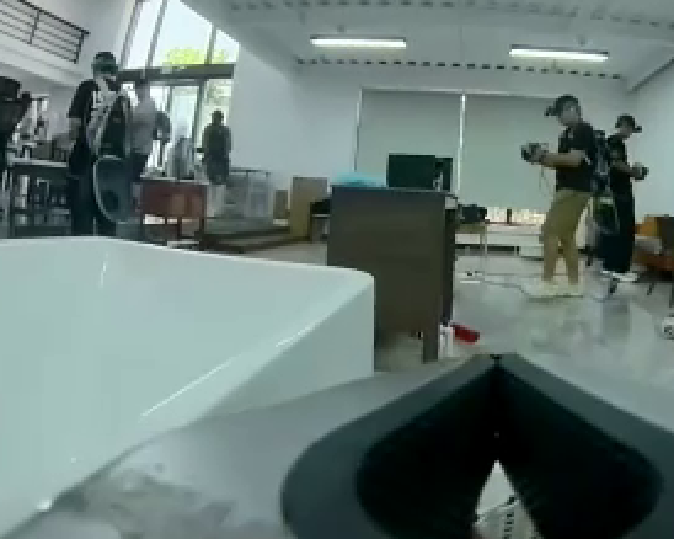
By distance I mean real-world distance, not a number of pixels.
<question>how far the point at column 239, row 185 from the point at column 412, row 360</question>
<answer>about 185 inches</answer>
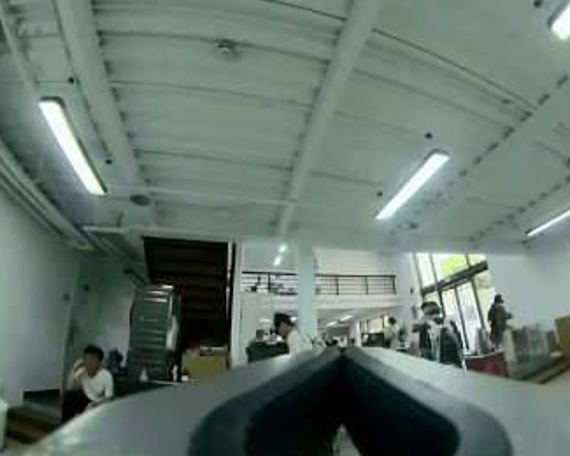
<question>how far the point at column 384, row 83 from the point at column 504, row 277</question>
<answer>about 217 inches</answer>
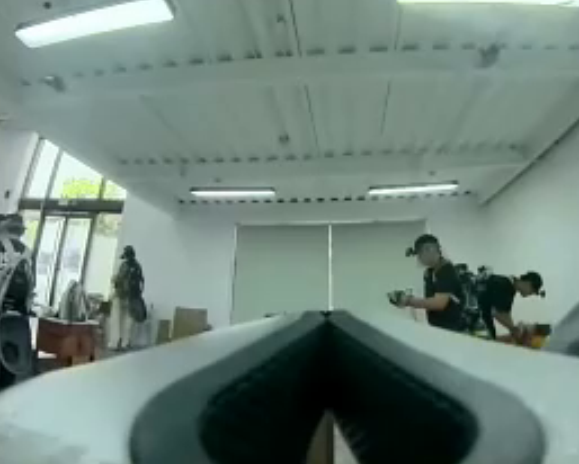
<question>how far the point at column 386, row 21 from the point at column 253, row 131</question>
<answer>about 77 inches</answer>
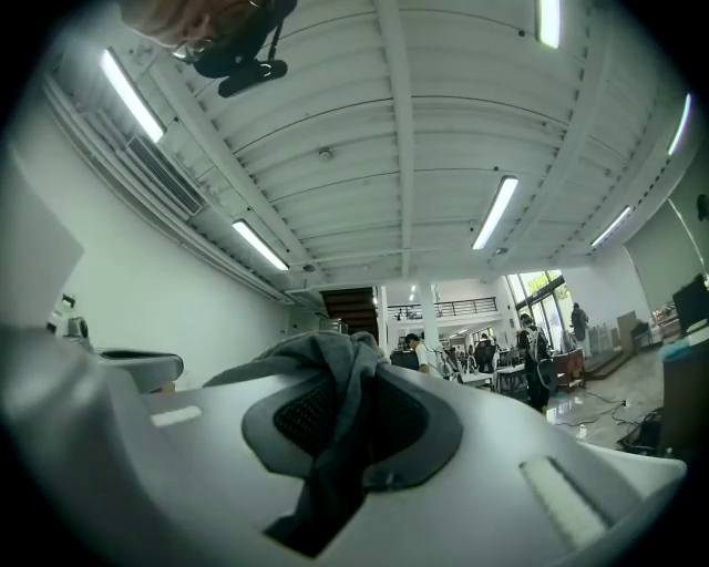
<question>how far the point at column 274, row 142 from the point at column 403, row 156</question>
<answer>about 47 inches</answer>
